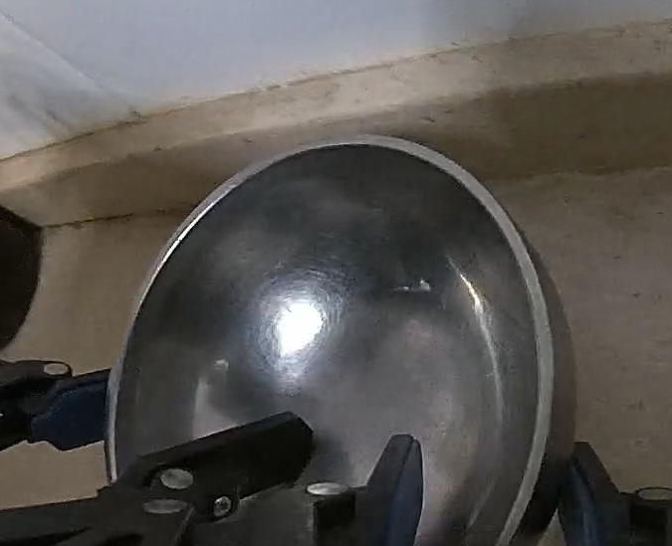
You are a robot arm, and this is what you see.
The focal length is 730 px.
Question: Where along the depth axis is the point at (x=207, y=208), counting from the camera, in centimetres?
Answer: Estimated at 17.5 cm.

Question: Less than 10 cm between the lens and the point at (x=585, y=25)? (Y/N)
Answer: N

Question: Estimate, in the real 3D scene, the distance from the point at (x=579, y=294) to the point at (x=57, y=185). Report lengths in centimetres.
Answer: 22.5 cm

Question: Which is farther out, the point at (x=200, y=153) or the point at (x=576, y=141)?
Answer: The farther one is the point at (x=200, y=153).

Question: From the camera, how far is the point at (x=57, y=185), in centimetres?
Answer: Roughly 30.8 cm from the viewpoint.

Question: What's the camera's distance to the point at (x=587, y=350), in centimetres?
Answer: Somewhere near 18.8 cm.

